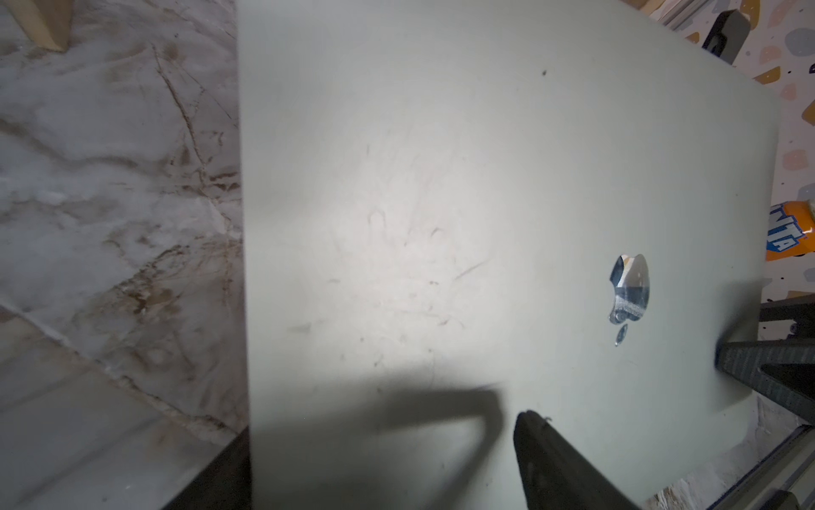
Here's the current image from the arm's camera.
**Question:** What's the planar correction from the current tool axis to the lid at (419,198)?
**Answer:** right: 0.2 in, up: 2.7 in

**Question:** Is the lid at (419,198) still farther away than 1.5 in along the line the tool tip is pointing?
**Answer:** nope

